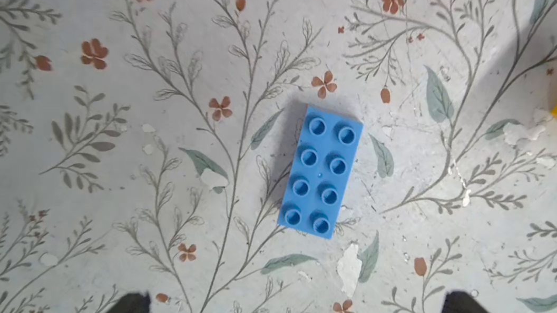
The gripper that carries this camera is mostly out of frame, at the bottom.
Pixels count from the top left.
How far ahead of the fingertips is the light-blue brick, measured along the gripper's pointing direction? 9.7 centimetres
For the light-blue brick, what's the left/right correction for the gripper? Right: 0.8 centimetres
